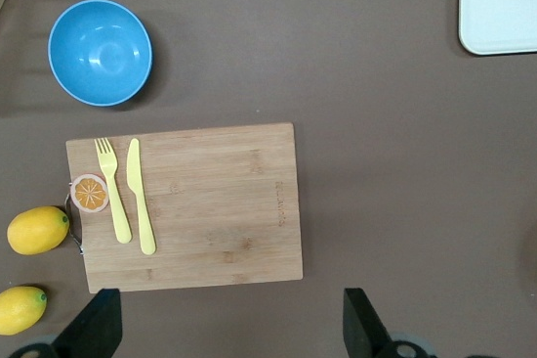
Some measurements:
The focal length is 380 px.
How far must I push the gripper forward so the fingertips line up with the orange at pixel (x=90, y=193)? 0.384 metres forward.
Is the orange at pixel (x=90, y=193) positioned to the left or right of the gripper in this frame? My answer: left.
